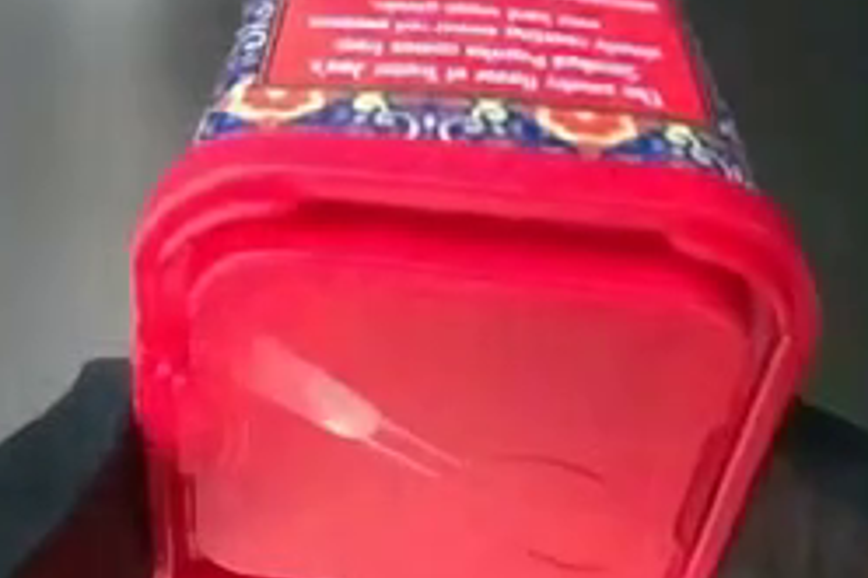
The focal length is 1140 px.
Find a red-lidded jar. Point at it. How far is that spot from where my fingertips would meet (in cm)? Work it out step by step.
Where the fingertips would meet: at (412, 420), depth ≈ 11.0 cm
Red-lidded jar: at (481, 310), depth ≈ 7.5 cm
Forward = object depth - fingertip depth = 7.5 - 11.0 = -3.5 cm
Right of the fingertips ≈ 0.1 cm
Down from the fingertips ≈ -1.3 cm
Straight-line distance = sqrt(forward^2 + right^2 + down^2) = sqrt((-3.5)^2 + 0.1^2 + (-1.3)^2) = 3.7 cm
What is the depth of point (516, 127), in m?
0.078
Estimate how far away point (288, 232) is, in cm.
7.5
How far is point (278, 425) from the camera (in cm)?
8.2
